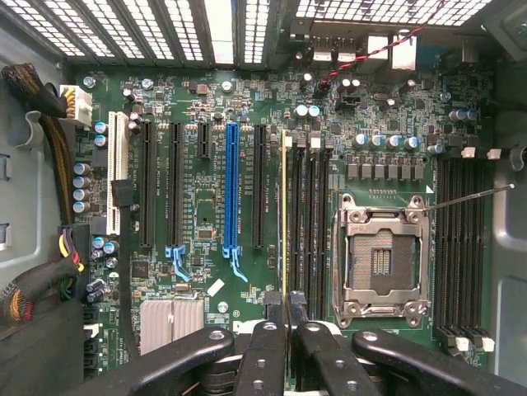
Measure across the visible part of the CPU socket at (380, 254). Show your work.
Real span ≈ 8.3 cm
Edge pixels: (380, 208), (380, 316)
Span in pixels = 316 - 208 = 108 px
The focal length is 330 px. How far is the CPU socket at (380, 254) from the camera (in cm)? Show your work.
Depth = focal length · real span / span in pixels = 330 · 8.3 / 108 = 25.4 cm
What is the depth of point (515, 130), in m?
0.240
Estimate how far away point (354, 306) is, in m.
0.244
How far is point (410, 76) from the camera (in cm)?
25.3
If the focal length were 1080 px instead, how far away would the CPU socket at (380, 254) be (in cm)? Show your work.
Depth = focal length · real span / span in pixels = 1080 · 8.3 / 108 = 83.0 cm
